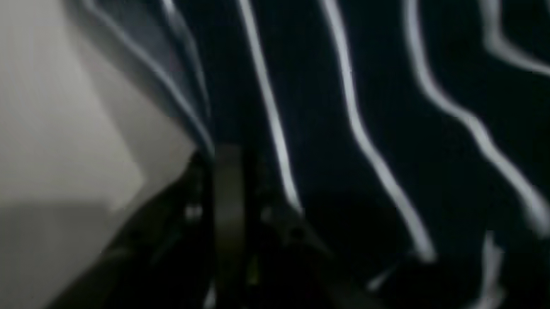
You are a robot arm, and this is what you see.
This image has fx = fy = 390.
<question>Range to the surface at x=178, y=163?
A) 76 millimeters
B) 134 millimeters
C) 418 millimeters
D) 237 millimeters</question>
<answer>B</answer>
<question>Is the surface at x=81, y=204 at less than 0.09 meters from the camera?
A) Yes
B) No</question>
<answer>B</answer>
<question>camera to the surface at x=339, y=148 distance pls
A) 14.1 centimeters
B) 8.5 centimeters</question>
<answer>A</answer>
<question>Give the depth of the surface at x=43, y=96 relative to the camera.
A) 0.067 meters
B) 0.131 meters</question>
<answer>B</answer>
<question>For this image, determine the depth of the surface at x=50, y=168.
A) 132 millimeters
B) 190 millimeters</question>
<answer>A</answer>
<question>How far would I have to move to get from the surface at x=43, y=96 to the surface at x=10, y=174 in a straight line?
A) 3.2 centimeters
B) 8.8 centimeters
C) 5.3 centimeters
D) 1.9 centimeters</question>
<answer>A</answer>
